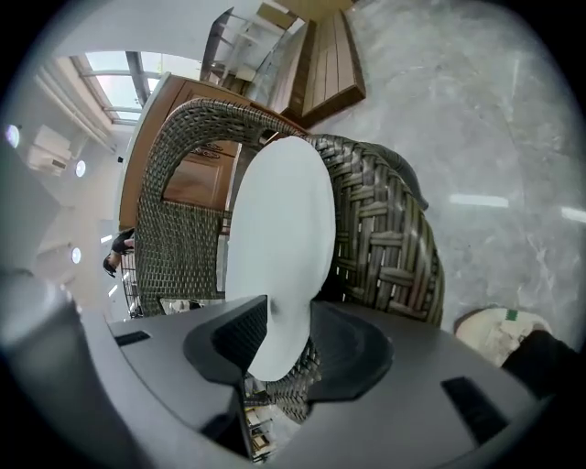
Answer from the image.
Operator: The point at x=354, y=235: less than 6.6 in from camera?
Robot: Yep
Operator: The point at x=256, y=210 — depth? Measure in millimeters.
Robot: 154
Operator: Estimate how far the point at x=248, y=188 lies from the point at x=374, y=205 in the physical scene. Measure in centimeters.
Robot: 15.5
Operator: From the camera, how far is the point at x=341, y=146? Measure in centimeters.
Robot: 9.8
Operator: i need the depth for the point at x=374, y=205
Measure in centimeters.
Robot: 7.9
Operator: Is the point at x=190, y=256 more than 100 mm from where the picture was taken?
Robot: Yep
